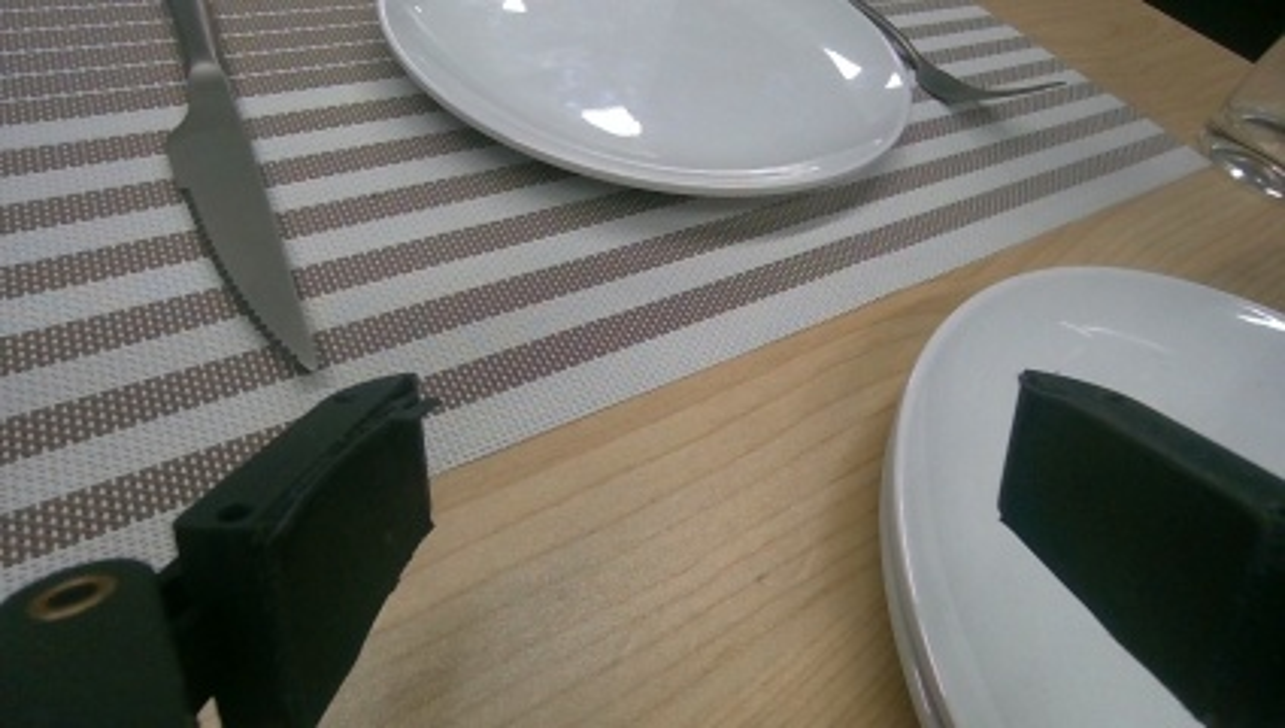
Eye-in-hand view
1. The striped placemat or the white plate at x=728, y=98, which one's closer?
the striped placemat
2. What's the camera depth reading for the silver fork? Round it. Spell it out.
thirty centimetres
